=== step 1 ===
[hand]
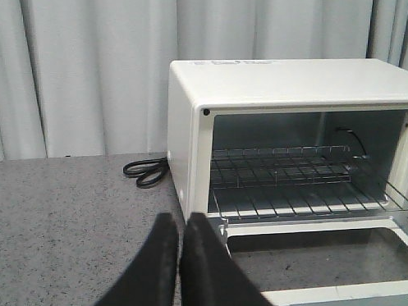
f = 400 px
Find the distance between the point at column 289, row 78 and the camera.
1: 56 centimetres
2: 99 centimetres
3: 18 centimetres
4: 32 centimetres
1
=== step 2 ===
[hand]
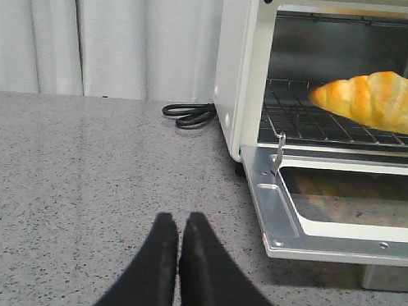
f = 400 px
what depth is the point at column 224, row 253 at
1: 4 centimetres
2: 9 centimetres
2
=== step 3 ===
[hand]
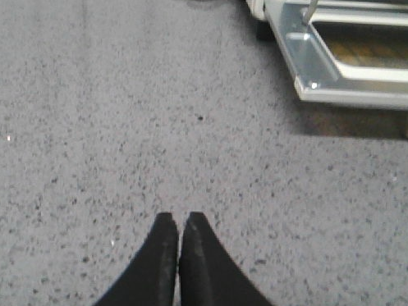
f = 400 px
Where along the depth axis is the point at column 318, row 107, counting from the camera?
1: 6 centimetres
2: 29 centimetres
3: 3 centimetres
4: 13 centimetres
2
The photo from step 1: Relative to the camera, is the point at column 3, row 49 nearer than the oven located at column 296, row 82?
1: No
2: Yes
1
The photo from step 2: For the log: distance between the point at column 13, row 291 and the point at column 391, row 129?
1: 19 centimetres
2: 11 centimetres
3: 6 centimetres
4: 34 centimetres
4
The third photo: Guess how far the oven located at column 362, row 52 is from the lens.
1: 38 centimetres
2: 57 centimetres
1
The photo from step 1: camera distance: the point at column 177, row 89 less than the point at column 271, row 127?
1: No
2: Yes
2
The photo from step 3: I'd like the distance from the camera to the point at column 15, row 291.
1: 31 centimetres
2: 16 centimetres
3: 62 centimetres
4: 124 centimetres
2
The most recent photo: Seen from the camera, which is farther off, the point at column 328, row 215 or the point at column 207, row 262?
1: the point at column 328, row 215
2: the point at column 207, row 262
1
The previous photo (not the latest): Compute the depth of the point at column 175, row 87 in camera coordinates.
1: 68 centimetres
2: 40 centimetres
1
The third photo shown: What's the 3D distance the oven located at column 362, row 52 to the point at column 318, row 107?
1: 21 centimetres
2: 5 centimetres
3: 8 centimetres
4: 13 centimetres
4
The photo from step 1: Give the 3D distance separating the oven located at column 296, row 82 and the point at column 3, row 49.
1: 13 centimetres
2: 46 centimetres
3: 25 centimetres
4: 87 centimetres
2
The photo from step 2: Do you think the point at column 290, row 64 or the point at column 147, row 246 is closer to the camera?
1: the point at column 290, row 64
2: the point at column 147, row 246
2
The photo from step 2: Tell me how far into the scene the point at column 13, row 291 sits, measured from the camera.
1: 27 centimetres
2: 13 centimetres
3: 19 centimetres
1
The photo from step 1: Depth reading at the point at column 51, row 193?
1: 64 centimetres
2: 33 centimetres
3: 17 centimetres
1
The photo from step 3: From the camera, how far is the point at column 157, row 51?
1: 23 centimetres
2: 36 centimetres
2
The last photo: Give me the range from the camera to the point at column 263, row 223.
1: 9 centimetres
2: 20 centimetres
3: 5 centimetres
2
